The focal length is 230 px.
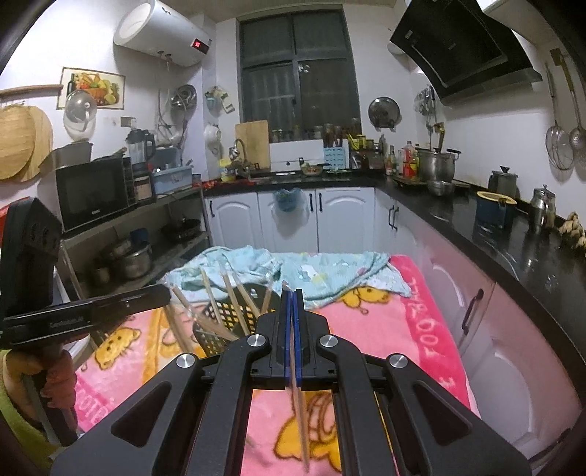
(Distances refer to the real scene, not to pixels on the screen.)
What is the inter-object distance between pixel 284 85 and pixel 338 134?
78.3 centimetres

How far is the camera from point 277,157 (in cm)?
198.2

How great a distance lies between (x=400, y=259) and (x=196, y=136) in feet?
6.08

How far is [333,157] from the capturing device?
6.133ft

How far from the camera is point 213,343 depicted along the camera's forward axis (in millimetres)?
314

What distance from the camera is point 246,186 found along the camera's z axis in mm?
1550

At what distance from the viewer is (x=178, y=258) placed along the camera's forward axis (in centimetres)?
129.1

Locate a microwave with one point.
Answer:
[95, 190]

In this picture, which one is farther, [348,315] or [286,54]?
[286,54]

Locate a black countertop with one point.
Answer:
(513,234)

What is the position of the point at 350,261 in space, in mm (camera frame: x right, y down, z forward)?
(194, 68, 712)

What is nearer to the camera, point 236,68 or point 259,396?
point 259,396

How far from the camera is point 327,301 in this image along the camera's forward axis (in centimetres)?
52.9

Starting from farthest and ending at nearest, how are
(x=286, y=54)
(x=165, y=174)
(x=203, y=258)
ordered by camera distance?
(x=286, y=54) → (x=165, y=174) → (x=203, y=258)

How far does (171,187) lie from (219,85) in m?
1.28

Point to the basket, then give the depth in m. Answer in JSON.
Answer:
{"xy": [227, 314], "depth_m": 0.367}

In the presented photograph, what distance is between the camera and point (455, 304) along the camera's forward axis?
45.5 centimetres

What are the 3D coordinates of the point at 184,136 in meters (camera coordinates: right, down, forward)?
(-0.960, -0.933, 1.704)

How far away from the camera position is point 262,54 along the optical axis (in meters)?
1.73

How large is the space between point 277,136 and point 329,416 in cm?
210.6
